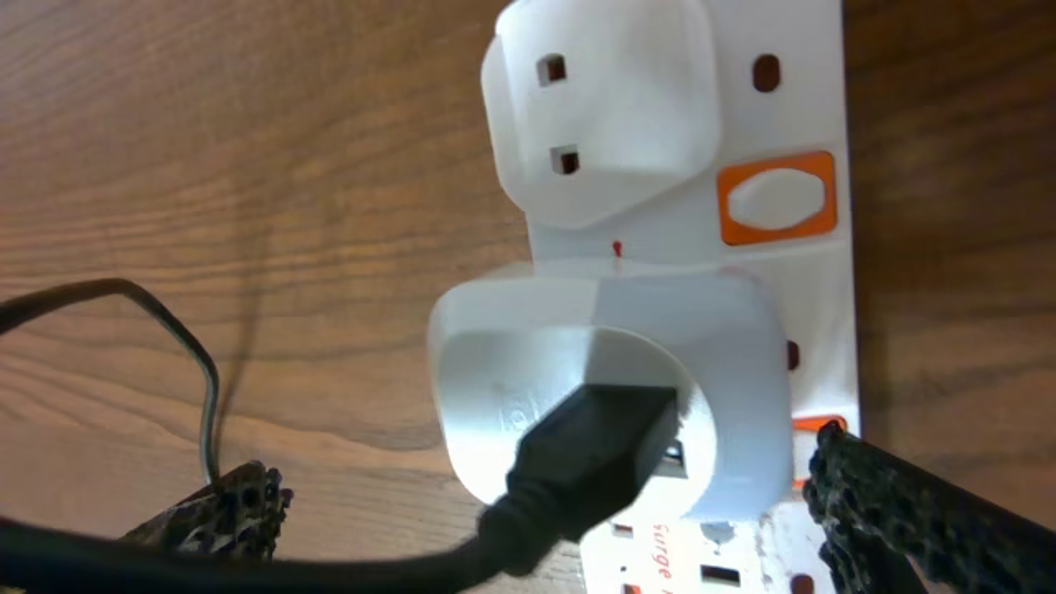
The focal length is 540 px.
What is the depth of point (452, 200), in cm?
16.2
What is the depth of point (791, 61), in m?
0.097
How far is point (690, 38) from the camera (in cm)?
9.7
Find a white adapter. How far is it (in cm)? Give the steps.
Pixel: (665, 101)
Endpoints: (444, 296), (852, 296)
Size in pixels = 852 - 444 = 408 px
Physical size ≈ 8.0 cm
Depth = focal length * physical size / size in pixels = 540 * 8.0 / 408 = 10.6 cm
